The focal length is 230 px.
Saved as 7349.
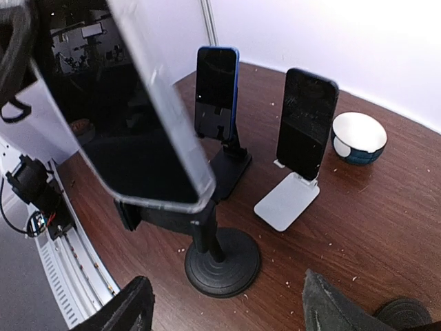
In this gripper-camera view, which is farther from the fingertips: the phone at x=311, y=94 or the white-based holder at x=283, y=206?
white-based holder
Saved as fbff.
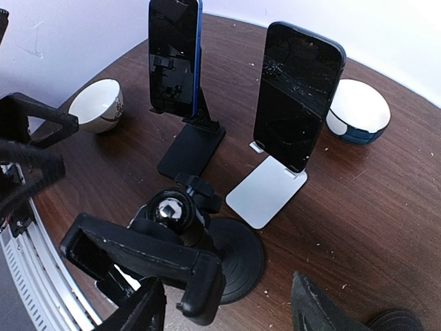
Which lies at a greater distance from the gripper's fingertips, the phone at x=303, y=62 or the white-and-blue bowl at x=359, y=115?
white-and-blue bowl
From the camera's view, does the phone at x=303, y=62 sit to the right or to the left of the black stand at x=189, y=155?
right
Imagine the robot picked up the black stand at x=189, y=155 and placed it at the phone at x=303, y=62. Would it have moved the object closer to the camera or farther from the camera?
closer
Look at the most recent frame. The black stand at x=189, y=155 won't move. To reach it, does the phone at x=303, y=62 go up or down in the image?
down
